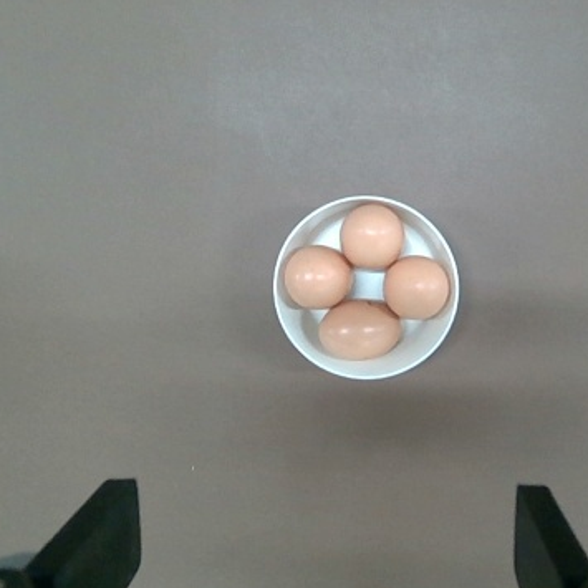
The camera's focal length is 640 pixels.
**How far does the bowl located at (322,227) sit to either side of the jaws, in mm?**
22 left

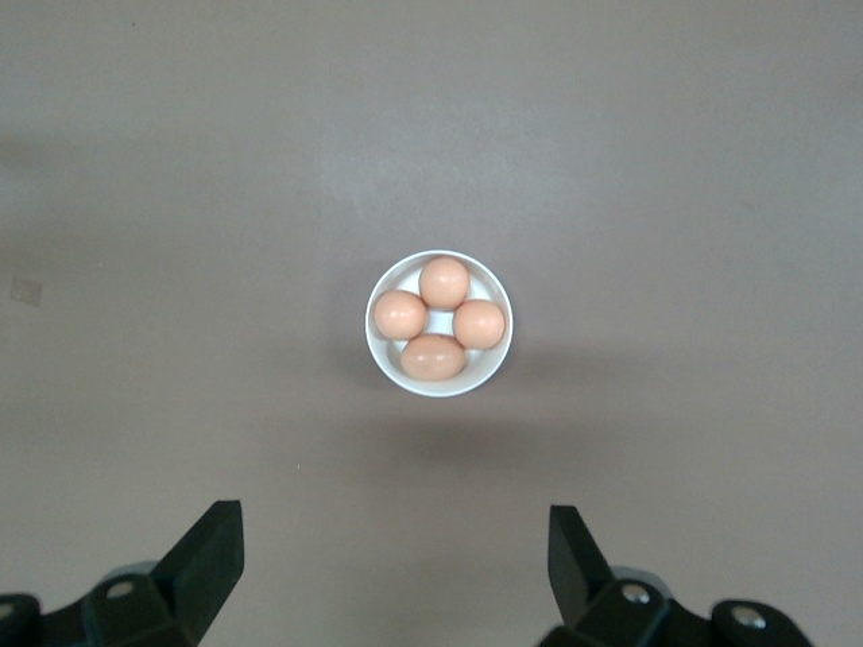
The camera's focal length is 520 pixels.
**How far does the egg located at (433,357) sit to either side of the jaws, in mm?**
12 right

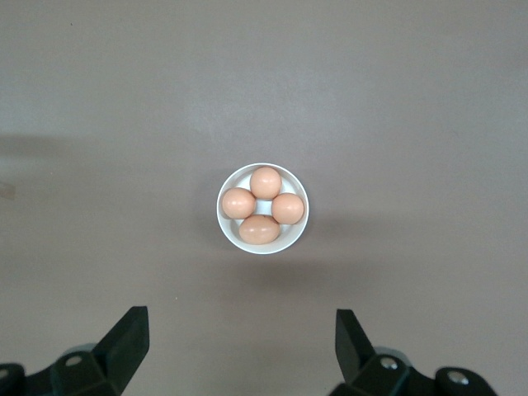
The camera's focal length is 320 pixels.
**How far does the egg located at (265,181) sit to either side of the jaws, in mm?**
12 right

